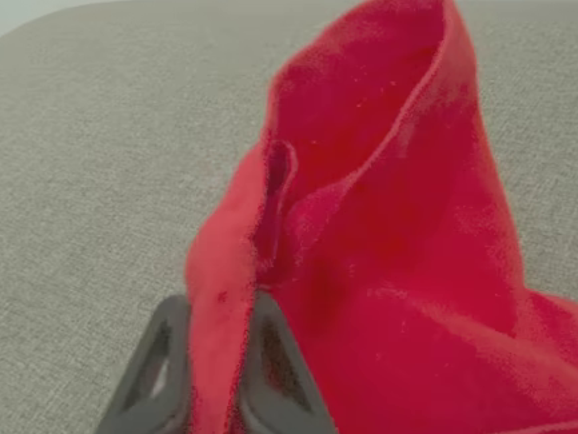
(1) Distance of pixel (126, 295) relative to pixel (135, 59), in mm? Roughly is fine.
Solution: 200 mm
(2) Which is closest to the camera between pixel (75, 44) and pixel (78, 334)?
Solution: pixel (78, 334)
(3) Estimate the distance from the camera to pixel (135, 59). Give it in mm. Roughly is fine.
Solution: 379 mm
(4) Need depth of pixel (126, 295) from the camera. Give it in mm. Roughly is fine.
Solution: 219 mm
(5) How far is pixel (545, 192) from me, looking through this camera, in mm? Roughly is fine.
Solution: 208 mm
